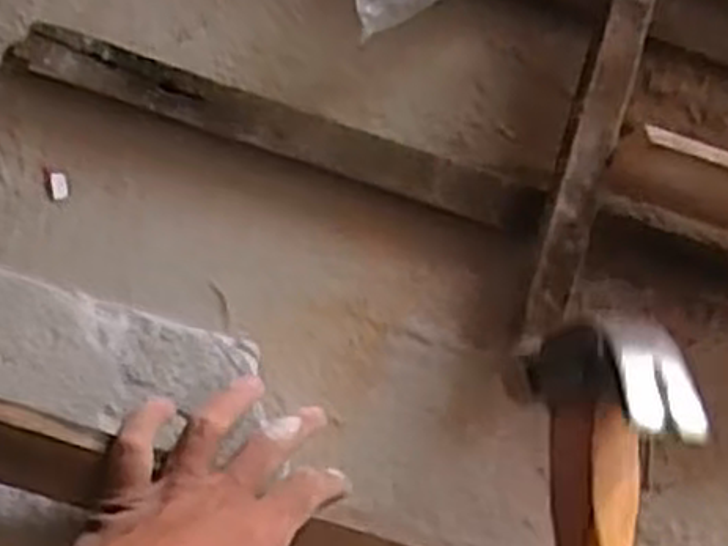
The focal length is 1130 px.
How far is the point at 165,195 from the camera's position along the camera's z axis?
2.145 ft

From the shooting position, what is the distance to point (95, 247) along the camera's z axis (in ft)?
2.115

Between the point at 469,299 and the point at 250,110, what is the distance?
6.58 inches

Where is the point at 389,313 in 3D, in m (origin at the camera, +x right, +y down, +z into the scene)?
(0.014, 0.023, 0.650)

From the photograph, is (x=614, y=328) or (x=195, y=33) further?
(x=195, y=33)

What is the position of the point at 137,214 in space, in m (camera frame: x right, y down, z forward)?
(-0.132, -0.034, 0.651)

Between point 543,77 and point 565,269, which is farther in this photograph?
point 543,77

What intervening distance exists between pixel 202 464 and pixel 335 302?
172 mm

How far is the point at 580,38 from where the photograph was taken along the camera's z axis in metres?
0.698

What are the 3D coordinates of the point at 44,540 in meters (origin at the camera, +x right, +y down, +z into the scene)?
(-0.152, 0.128, 0.531)

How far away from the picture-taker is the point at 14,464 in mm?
493

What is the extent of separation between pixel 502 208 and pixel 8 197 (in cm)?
28.7

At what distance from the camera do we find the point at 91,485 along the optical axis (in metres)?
0.496

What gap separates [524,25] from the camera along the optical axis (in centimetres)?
70.1

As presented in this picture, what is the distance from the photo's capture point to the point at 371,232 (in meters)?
0.656

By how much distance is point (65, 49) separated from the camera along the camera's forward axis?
0.651m

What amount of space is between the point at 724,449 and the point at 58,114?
42.3 centimetres

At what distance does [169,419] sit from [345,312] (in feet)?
0.505

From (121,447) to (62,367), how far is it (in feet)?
0.252

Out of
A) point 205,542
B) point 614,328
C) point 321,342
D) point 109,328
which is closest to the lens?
point 614,328

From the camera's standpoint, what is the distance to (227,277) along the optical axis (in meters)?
0.646

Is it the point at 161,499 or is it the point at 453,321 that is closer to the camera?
the point at 161,499

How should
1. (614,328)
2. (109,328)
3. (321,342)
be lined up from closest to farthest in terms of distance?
(614,328) < (109,328) < (321,342)
